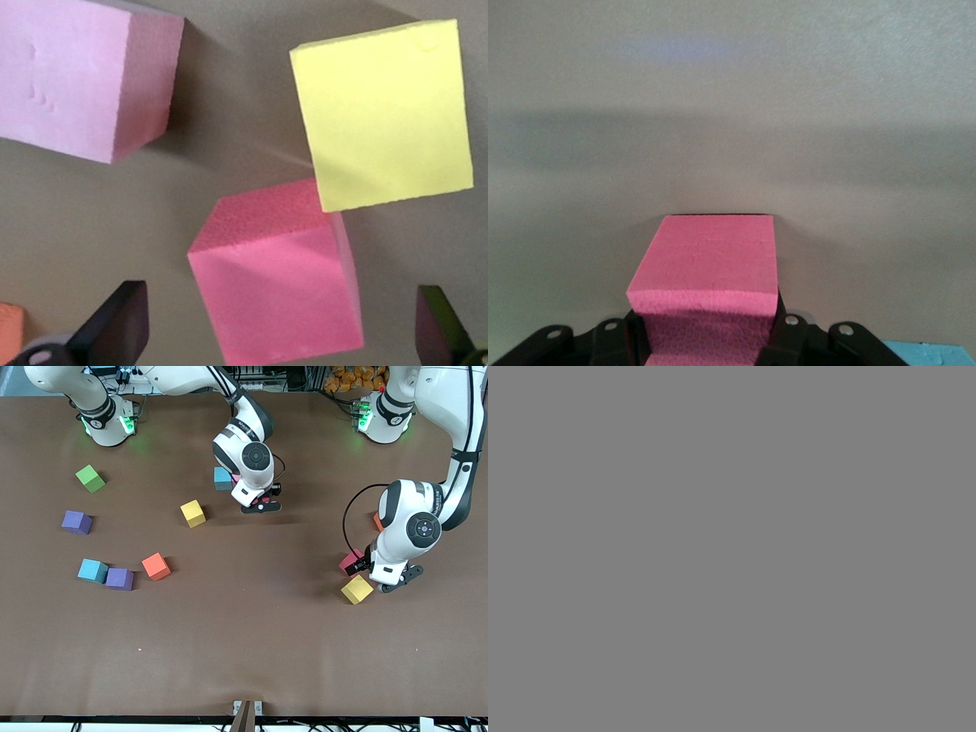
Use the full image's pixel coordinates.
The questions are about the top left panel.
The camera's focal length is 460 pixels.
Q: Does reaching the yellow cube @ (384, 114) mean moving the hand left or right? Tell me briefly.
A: Right.
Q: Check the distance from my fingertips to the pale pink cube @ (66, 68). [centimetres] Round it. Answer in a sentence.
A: It's 12 centimetres.
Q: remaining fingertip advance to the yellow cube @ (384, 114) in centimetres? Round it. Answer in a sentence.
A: The yellow cube @ (384, 114) is 1 centimetre ahead.
